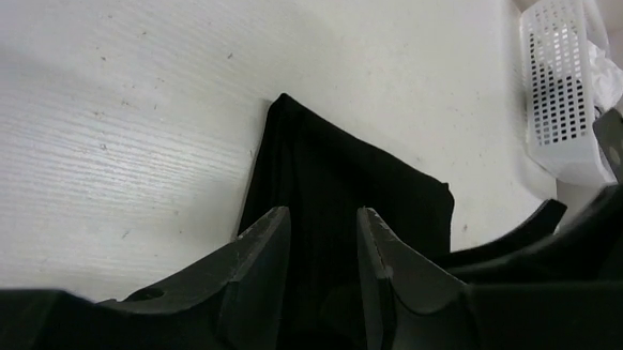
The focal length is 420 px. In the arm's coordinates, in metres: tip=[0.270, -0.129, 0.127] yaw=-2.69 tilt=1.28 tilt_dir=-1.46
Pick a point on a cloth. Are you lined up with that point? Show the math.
Cloth: at (315, 169)
Spot straight below the gripper: (168, 236)
Offset right in the image ~ 0.092 m
Offset up in the image ~ 0.051 m
Image right, in the arm's axes = (cos(yaw), sin(yaw)) = (cos(-2.69), sin(-2.69)) = (-0.900, -0.436)
Image up, in the arm's axes = (-sin(yaw), cos(yaw)) = (0.436, -0.900)
Move = offset right * image right + offset up * image up = 0.092 * (-0.900, -0.436) + 0.051 * (0.436, -0.900) = (-0.061, -0.086) m
Goal = tip + move = (0.270, -0.129) + (-0.061, -0.086) = (0.209, -0.215) m
Distance to move = sqrt((-0.061)**2 + (-0.086)**2) = 0.105 m
Lined up (within 0.02 m)? 0.105 >= 0.02, so no
